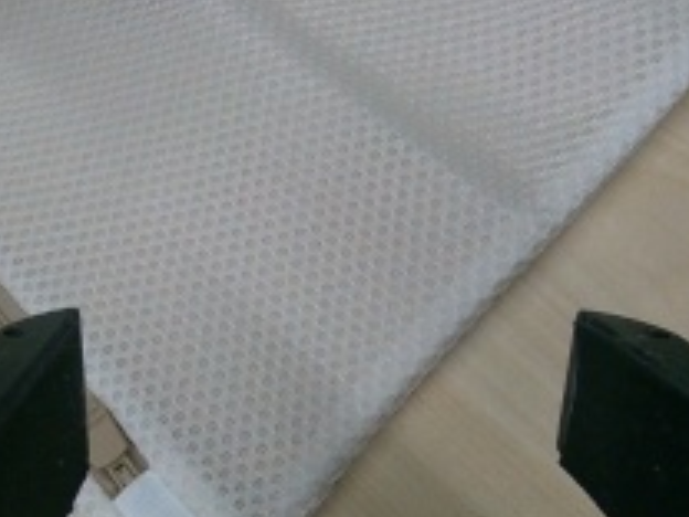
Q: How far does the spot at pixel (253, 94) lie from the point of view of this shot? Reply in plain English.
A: Roughly 20.2 centimeters from the viewpoint.
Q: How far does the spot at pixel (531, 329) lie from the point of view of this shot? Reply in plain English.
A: Roughly 17.6 centimeters from the viewpoint.
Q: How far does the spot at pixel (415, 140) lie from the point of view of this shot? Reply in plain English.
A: Roughly 19.4 centimeters from the viewpoint.
